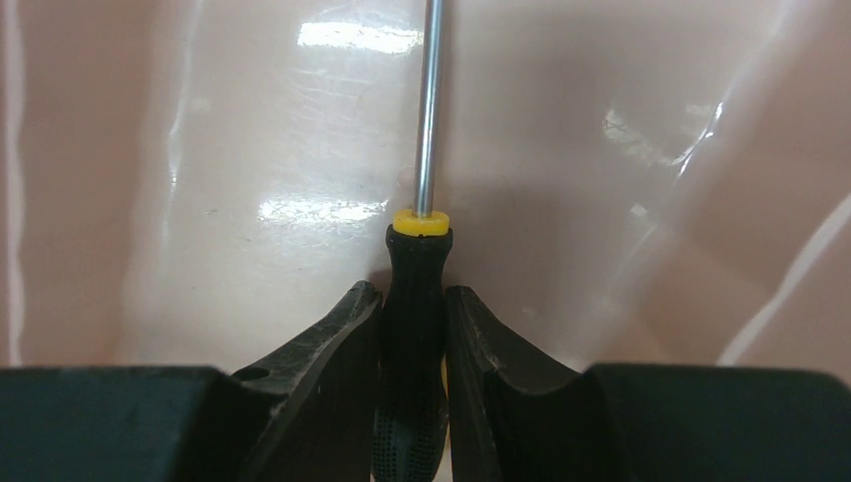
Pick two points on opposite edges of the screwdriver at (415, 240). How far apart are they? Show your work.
Real span ≈ 2.0 cm
Edge pixels: (385, 239), (451, 242)
Span in pixels = √((451 − 385)² + (242 − 239)²) = 66 px
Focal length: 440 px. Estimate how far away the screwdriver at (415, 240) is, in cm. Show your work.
Depth = focal length × real span ÷ span in pixels = 440 × 2.0 ÷ 66 = 13.3 cm
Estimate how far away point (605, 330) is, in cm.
14.8
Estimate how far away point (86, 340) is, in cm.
14.1
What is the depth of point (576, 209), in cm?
13.6
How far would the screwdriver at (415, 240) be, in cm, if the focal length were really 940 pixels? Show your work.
Depth = focal length × real span ÷ span in pixels = 940 × 2.0 ÷ 66 = 28.5 cm
